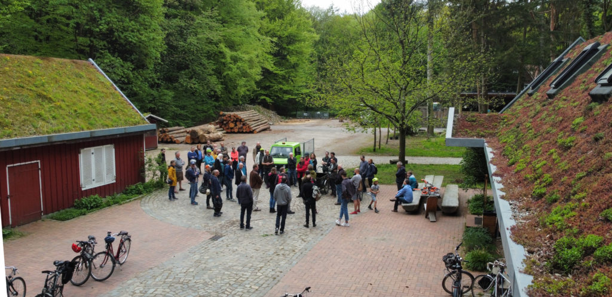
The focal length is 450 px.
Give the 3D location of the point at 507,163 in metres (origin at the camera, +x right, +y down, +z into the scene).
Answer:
(4.29, 0.32, 9.59)

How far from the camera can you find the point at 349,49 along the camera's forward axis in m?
43.5

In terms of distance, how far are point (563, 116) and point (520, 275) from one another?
18.9 ft

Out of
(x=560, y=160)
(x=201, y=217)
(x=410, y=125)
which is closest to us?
(x=560, y=160)

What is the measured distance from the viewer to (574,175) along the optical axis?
19.9ft

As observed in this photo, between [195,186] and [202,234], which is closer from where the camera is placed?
[202,234]

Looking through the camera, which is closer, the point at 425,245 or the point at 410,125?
the point at 425,245

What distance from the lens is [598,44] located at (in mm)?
13562

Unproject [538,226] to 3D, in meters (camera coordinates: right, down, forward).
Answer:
(2.91, 0.97, 5.63)

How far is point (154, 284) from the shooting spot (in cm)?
959

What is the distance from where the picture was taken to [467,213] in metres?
15.0

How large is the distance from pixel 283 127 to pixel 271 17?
16712 mm

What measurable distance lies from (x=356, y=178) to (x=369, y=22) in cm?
1145

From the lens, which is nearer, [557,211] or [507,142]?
[557,211]

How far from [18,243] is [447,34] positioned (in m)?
21.2

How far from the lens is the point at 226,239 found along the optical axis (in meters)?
12.6

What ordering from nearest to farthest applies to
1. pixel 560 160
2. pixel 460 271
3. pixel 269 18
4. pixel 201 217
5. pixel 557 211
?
pixel 557 211 < pixel 560 160 < pixel 460 271 < pixel 201 217 < pixel 269 18

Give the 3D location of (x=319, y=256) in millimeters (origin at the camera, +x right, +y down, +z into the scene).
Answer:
(339, 2724, 11305)

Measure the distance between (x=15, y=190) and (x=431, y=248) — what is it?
39.1 ft

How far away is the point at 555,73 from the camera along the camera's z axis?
16.0m

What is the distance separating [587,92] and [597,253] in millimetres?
6532

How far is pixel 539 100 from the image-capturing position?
43.1ft

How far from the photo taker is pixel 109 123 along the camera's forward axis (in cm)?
1678
